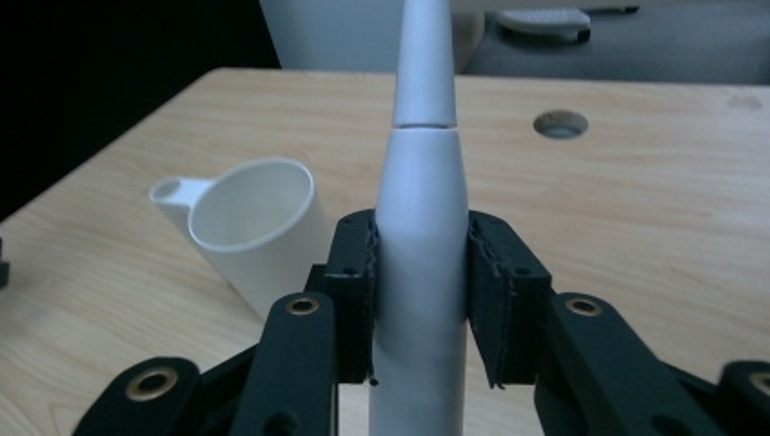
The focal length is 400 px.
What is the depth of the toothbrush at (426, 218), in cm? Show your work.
Physical size ~ 2.2 cm
Opposite edges: (374, 217), (467, 219)
Size in pixels = sqrt((467 - 374)**2 + (219 - 217)**2) = 93 px
Depth = focal length * physical size / size in pixels = 400 * 2.2 / 93 = 9.5 cm
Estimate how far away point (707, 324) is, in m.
0.226
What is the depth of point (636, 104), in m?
0.378
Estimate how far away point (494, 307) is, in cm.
8.0
